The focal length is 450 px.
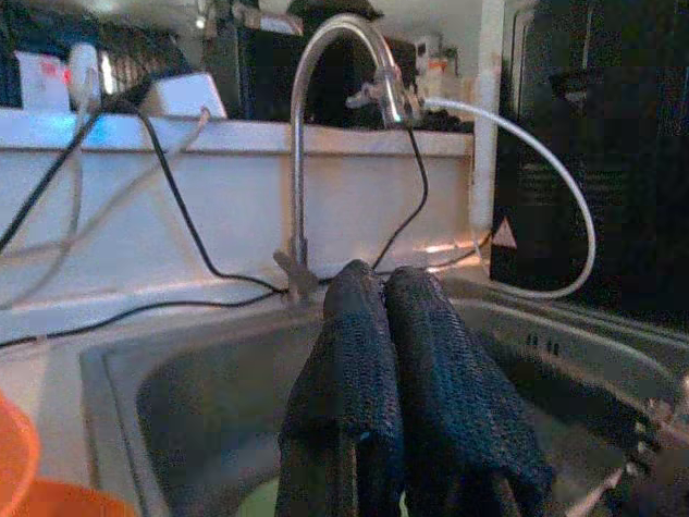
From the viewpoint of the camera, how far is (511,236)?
2.186ft

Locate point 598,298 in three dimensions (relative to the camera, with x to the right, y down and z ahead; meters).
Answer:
(0.334, 0.053, 0.576)

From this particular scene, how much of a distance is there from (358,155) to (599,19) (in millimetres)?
343

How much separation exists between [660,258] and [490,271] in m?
0.239

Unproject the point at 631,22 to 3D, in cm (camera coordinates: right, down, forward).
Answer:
(32.7, -26.9, 49.6)

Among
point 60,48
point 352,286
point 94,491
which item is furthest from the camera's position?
point 60,48

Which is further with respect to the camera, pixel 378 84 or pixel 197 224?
pixel 197 224

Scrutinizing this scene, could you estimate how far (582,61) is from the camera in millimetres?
547

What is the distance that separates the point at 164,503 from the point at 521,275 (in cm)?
55.8

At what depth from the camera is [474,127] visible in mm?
728

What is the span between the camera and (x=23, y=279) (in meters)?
0.469

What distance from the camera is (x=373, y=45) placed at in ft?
1.354

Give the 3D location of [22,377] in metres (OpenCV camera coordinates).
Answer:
(-0.301, 0.111, 0.410)

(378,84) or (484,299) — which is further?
(484,299)

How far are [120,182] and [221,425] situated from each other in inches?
11.75

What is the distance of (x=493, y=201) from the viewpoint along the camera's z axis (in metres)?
0.694

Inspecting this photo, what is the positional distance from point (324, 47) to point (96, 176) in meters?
0.292

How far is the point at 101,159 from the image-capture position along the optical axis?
482 mm

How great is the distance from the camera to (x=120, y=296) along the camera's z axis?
1.725 ft

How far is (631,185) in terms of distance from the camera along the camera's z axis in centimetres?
52.1

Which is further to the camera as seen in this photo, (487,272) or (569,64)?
(487,272)

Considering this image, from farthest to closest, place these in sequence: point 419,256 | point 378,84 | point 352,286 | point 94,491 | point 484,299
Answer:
point 419,256, point 484,299, point 378,84, point 94,491, point 352,286
